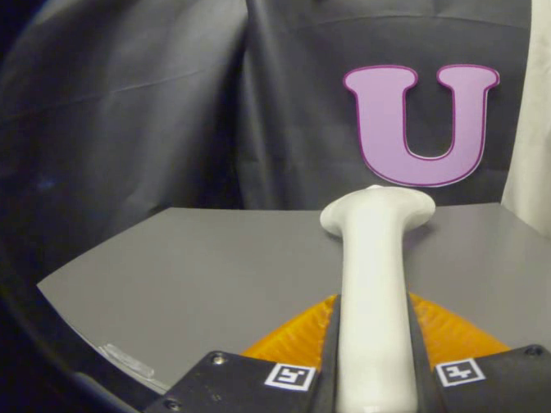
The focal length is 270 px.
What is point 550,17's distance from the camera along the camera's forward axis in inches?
3.15

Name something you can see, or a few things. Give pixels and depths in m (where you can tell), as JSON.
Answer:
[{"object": "garment steamer", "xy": [375, 291]}, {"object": "grey table", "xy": [190, 274], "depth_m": 0.227}]

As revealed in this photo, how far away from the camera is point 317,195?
0.641 meters

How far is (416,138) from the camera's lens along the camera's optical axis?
1.606 ft

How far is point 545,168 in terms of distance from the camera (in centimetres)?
15.1

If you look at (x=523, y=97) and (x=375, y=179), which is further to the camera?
(x=375, y=179)

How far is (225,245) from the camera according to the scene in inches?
11.13

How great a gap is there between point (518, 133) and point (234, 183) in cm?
51.3

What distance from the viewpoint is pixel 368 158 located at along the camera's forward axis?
1.852 ft

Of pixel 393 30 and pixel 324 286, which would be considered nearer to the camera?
pixel 324 286

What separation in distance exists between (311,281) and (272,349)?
104 mm

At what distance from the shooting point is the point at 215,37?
43.1 cm

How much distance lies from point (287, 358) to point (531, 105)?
30.7 cm

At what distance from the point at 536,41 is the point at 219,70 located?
50.2 centimetres

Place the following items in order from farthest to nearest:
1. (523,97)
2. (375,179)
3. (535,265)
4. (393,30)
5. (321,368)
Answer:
(375,179), (393,30), (523,97), (535,265), (321,368)

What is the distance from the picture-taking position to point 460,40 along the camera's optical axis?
13.53 inches

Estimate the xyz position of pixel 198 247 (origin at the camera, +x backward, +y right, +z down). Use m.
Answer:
(-0.284, -0.087, 0.051)

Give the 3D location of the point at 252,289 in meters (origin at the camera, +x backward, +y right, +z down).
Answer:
(-0.197, -0.021, 0.071)
